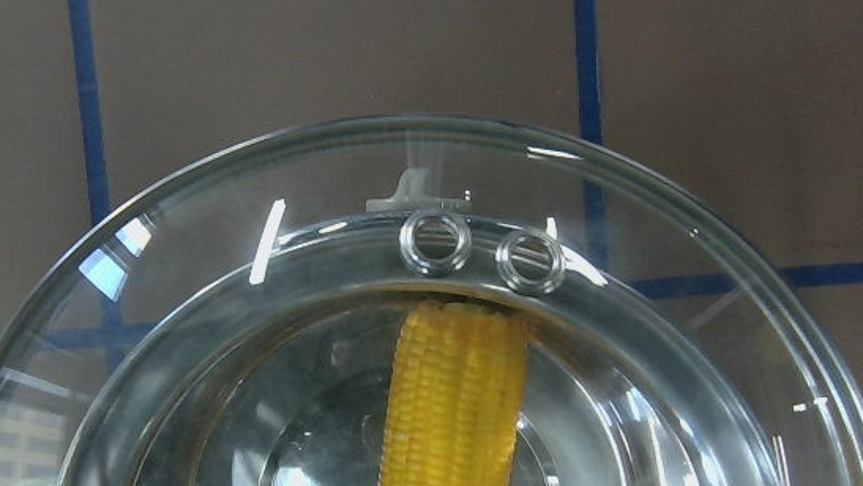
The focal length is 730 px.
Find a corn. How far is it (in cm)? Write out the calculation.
Location: (458, 381)
Edge pixels: (390, 393), (518, 410)
Apparent size = sqrt((518 - 390)^2 + (410 - 393)^2) = 129 px
Actual size ≈ 4.8 cm
Depth = focal length * actual size / apparent size = 730 * 4.8 / 129 = 27.2 cm
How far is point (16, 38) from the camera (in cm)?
35.5
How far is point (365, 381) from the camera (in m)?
0.30
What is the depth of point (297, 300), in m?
0.23
